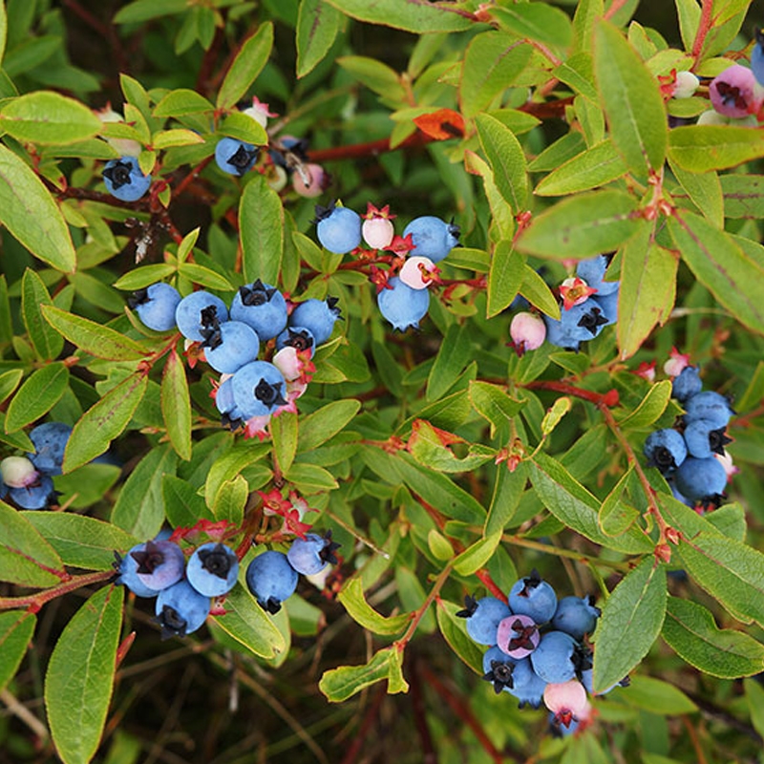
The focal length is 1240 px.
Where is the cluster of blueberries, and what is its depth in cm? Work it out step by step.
Pixel: (225, 158)
Edges: (105, 165), (319, 165)
Apparent size = 319 − 105 = 214 px
True size ≈ 3.9 cm
Depth = focal length × true size / apparent size = 1240 × 3.9 / 214 = 22.6 cm
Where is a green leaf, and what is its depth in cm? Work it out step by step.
Pixel: (630, 101)
Edges: (604, 21), (655, 170)
Apparent size = √((655 − 604)² + (170 − 21)²) = 157 px
True size ≈ 2.1 cm
Depth = focal length × true size / apparent size = 1240 × 2.1 / 157 = 16.6 cm
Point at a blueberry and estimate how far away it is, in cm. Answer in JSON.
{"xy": [271, 580], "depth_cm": 18.8}
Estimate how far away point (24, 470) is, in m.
0.21
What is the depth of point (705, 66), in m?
0.20
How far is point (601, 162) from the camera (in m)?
0.18
